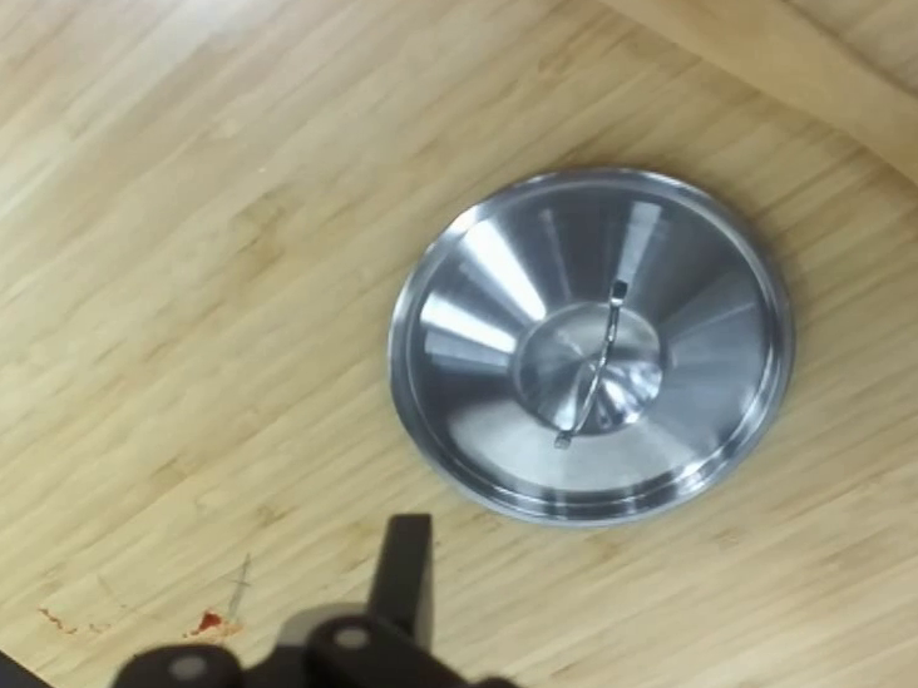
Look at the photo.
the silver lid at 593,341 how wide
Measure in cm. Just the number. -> 12
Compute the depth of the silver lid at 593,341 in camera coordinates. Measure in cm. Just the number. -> 27
